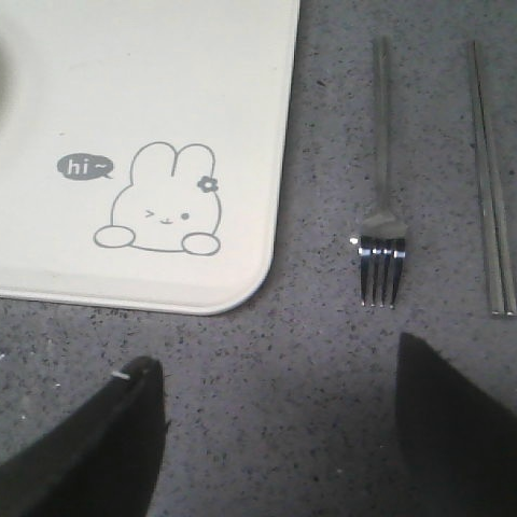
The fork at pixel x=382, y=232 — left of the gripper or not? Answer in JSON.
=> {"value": false}
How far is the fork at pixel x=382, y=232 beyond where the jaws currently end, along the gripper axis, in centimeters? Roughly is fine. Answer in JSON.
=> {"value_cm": 17}
